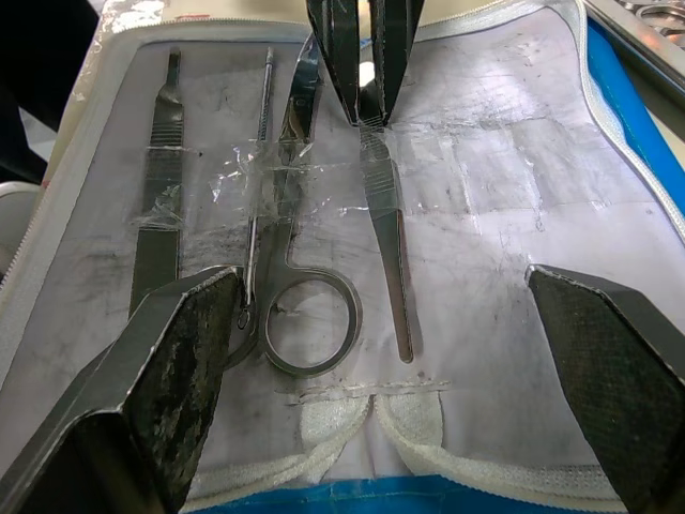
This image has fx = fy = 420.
**Question:** So how far is the flat handle at (x=161, y=160) from the tweezers at (x=382, y=214)?
**Answer:** 7.0cm

**Question:** Work out which of the tweezers at (x=382, y=214) and the spot at (x=567, y=295) is closer to the camera.
**Answer:** The spot at (x=567, y=295)

**Question:** Tell me the distance between the camera and the thin probe at (x=255, y=214).
**Answer:** 12.0cm

